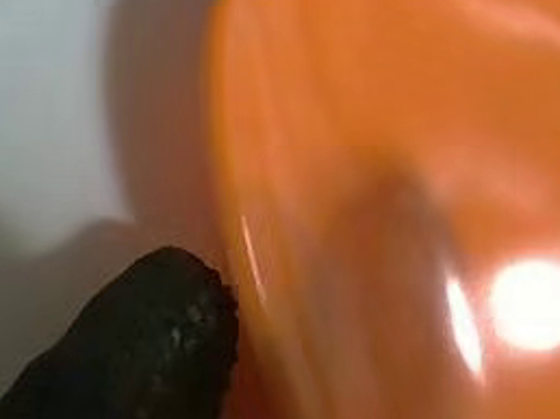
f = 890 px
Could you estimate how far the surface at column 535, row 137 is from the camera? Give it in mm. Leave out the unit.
181

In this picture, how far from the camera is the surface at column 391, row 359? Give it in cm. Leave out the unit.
13.0

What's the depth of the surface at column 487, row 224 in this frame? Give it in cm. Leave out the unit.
16.1

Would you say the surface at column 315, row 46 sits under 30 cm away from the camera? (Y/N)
Y

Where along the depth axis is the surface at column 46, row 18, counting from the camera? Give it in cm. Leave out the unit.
14.0

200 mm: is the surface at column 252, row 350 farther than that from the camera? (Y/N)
N

